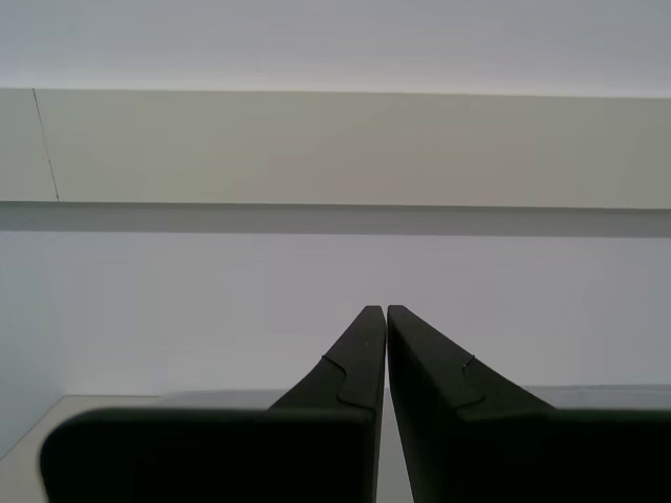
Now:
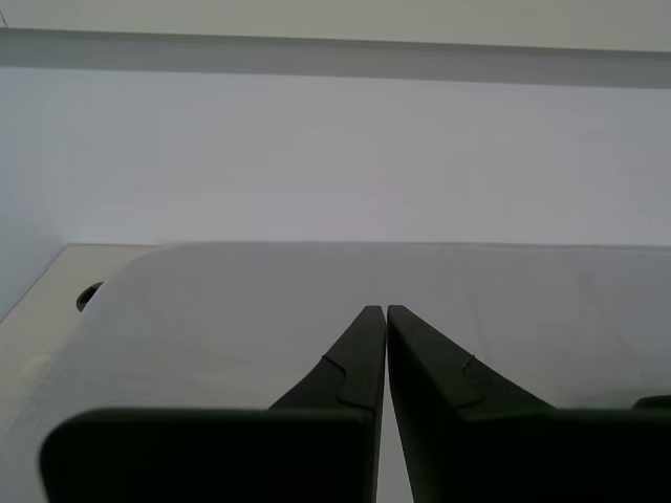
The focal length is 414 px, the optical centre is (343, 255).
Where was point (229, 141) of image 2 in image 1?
[235, 287]
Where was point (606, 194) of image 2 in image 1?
[597, 327]
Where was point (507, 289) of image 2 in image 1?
hidden
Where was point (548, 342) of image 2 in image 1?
hidden
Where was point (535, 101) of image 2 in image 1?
[513, 244]
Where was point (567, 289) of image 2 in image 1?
hidden
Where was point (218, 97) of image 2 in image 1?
[228, 249]
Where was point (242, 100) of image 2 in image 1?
[250, 250]
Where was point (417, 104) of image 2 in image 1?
[408, 250]
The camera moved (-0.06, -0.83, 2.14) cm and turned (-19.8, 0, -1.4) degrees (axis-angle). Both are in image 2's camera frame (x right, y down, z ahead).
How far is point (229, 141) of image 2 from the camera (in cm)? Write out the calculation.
Same point in image 1: (235, 287)
Lens distortion: small
Without the rotation = (235, 287) rotated by (19.8, 0, 1.4) degrees = (232, 138)
Shift in x = 232 - 229 = 3 px, too small to triangulate
Depth ~ 53.6 cm
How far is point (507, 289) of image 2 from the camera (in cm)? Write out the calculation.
Same point in image 1: hidden, so can't triangulate
Depth ~ 54.7 cm
